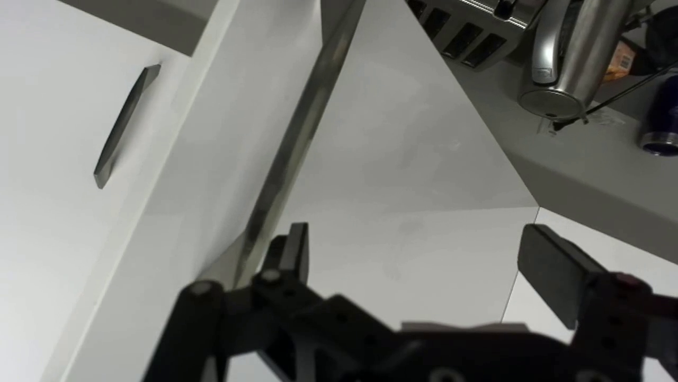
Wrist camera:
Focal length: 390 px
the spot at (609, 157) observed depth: 0.941 meters.
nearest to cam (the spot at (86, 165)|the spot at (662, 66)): The spot at (86, 165).
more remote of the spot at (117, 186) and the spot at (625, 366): The spot at (117, 186).
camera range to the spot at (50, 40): 0.523 meters.
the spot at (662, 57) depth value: 0.733 meters.
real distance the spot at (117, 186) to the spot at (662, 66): 0.966 meters.
